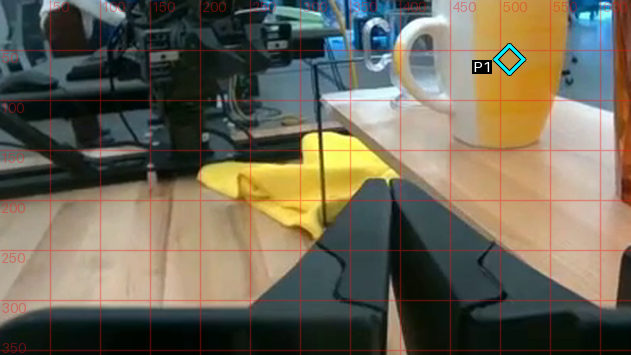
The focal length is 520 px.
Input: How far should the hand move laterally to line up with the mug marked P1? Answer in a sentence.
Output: The side-to-side move that centers the gripper on the mug marked P1 is 8.7 cm to the right.
